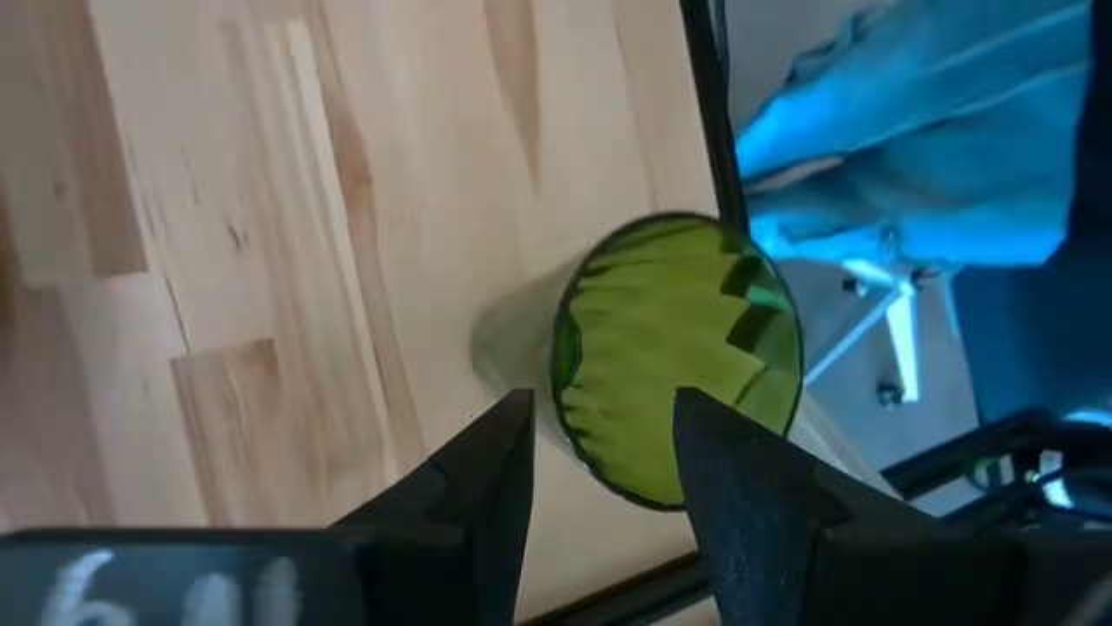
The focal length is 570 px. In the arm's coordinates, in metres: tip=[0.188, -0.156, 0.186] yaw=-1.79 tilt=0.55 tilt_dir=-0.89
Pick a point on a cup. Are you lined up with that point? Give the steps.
Cup: at (678, 355)
Going straight down, the gripper lands at: (444, 379)
Gap right in the image ≈ 0.056 m
Gap up in the image ≈ 0.011 m
Image right, in the arm's axes = (cos(yaw), sin(yaw)) = (cos(-1.79), sin(-1.79)) = (-0.217, -0.976)
Image up, in the arm's axes = (-sin(yaw), cos(yaw)) = (0.976, -0.217)
Move = gap right × image right + gap up × image up = 0.056 × (-0.217, -0.976) + 0.011 × (0.976, -0.217) = (-0.001, -0.057) m
New position = tip + move = (0.188, -0.156) + (-0.001, -0.057) = (0.187, -0.213) m
Distance to move = √((-0.001)² + (-0.057)²) = 0.057 m
Lined up (within 0.02 m)? 0.057 ≥ 0.02, so no
